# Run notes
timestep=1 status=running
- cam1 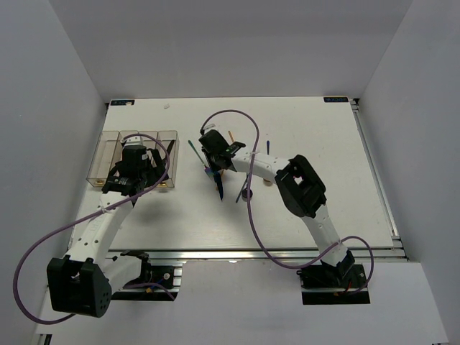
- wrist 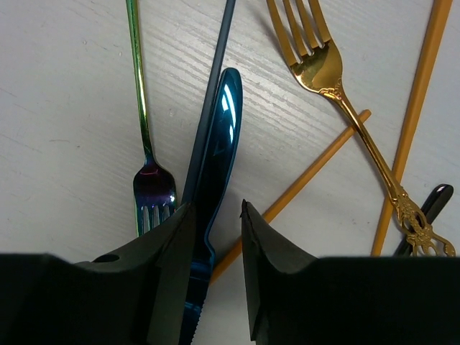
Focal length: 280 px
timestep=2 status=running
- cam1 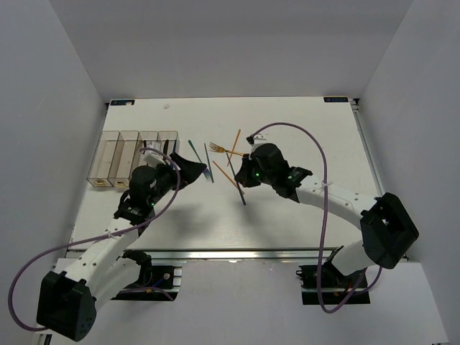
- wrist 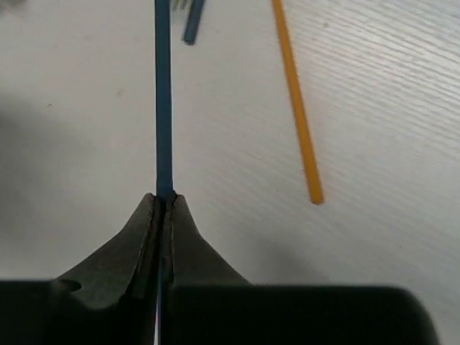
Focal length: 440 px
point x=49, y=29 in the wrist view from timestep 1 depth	141 millimetres.
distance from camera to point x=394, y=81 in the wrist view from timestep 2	239 millimetres.
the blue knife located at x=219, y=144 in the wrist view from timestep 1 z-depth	153 millimetres.
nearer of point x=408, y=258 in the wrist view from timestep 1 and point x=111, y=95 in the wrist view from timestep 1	Point x=408, y=258 in the wrist view from timestep 1.
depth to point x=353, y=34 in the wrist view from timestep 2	245 millimetres.
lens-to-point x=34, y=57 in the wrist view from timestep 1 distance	143 millimetres.
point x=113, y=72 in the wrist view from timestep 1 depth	147 millimetres.
